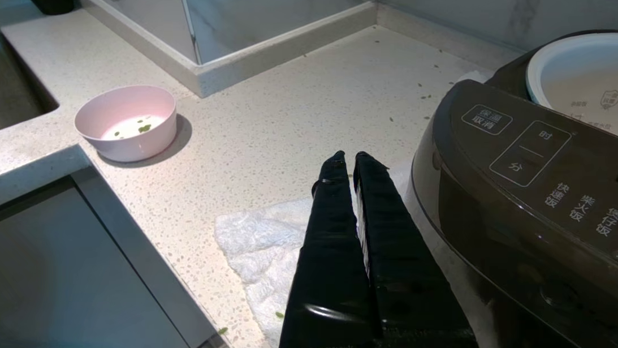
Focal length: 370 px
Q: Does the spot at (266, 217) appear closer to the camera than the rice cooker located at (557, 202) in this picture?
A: no
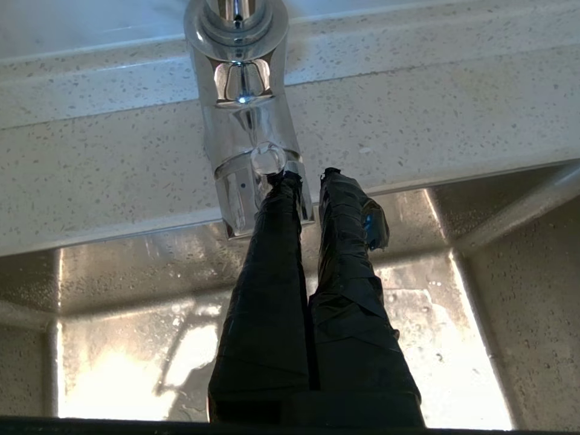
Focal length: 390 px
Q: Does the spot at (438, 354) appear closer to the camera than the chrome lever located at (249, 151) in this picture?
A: no
